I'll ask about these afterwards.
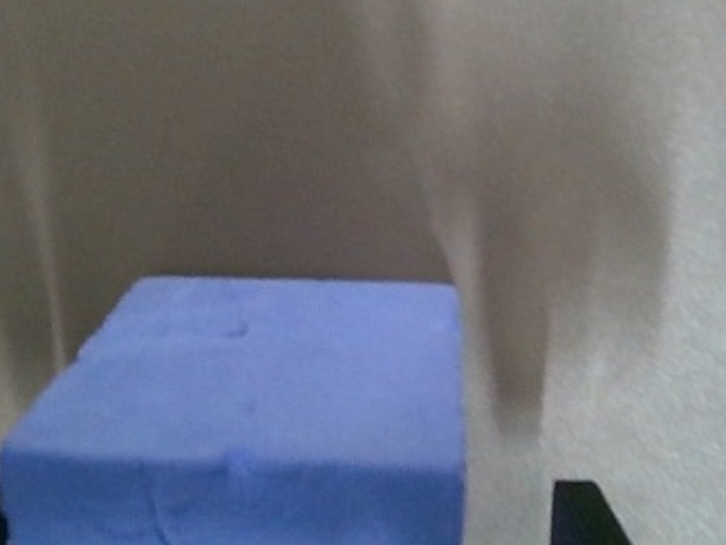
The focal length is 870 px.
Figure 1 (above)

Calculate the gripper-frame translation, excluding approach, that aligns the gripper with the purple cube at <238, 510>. left 0.4cm, up 2.8cm
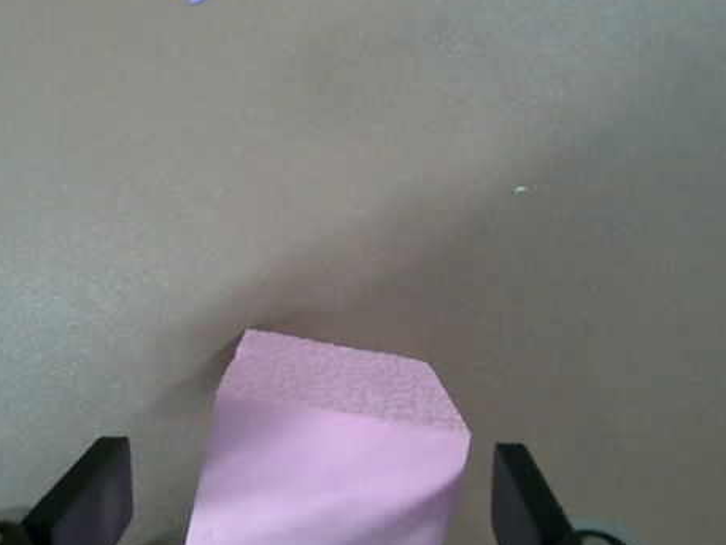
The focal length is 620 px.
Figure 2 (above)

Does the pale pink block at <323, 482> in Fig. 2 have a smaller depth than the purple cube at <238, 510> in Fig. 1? no
